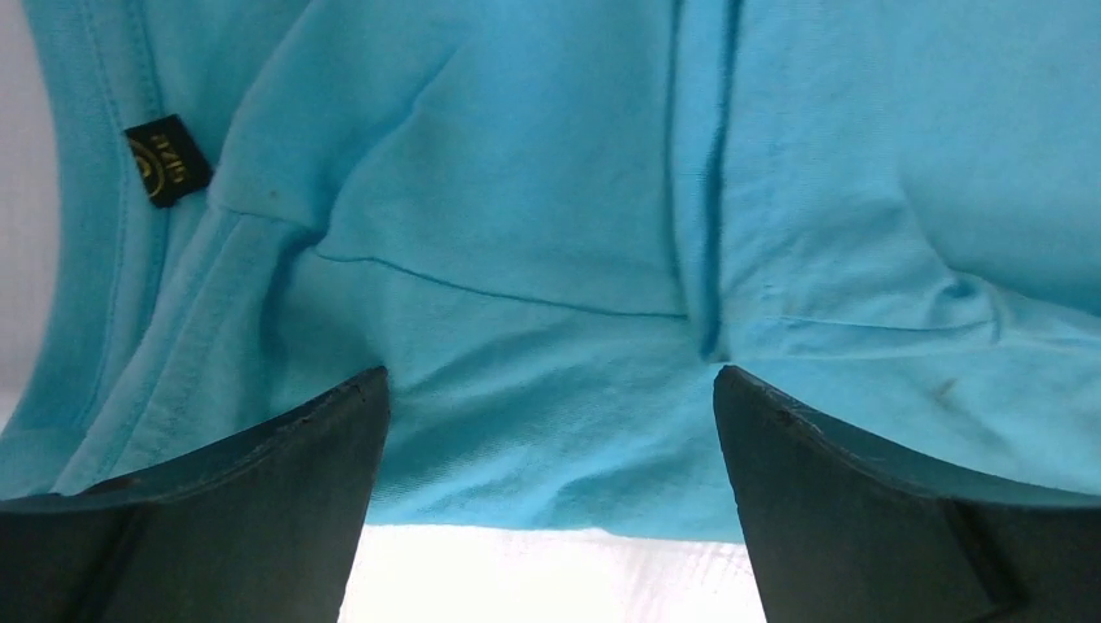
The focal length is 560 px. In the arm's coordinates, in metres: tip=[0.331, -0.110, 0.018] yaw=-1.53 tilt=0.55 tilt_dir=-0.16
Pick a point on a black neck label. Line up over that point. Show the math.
Black neck label: pixel (168, 161)
Spot straight below the gripper: (545, 373)
Offset right in the picture ≈ -0.086 m
Offset up in the picture ≈ 0.060 m
Picture right, in the arm's axes = (cos(yaw), sin(yaw)) = (cos(-1.53), sin(-1.53)) = (0.041, -0.999)
Picture up, in the arm's axes = (-sin(yaw), cos(yaw)) = (0.999, 0.041)
Move = offset right · picture right + offset up · picture up = -0.086 · (0.041, -0.999) + 0.060 · (0.999, 0.041) = (0.056, 0.088) m
Goal = tip + move = (0.331, -0.110) + (0.056, 0.088) = (0.387, -0.022) m
Length of the move = √(0.056² + 0.088²) = 0.104 m
Lined up before the move (within 0.02 m)? 0.104 ≥ 0.02, so no
